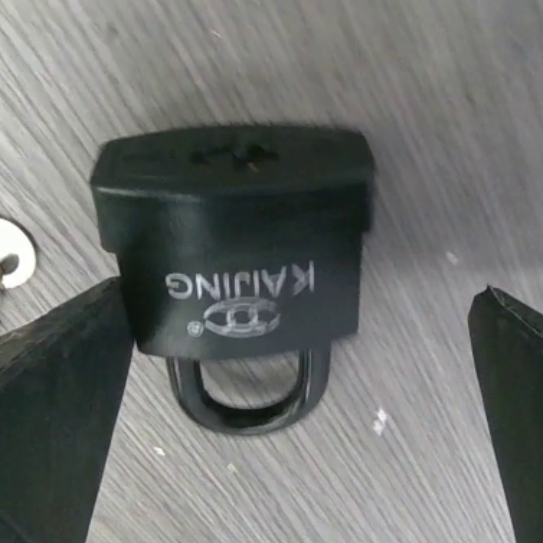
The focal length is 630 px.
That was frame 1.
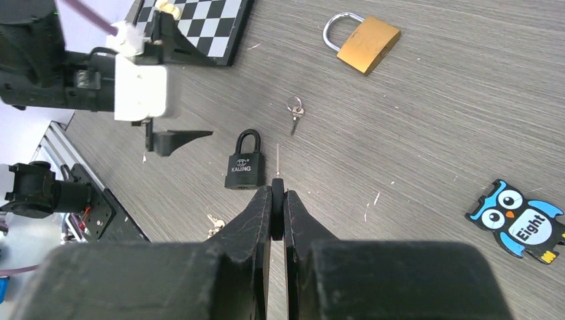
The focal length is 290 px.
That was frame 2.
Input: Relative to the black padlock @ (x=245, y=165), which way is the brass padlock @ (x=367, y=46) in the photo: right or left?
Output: Right.
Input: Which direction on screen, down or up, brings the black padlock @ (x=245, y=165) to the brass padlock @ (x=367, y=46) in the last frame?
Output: Up.
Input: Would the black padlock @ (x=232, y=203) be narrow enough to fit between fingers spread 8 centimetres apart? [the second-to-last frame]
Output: Yep.
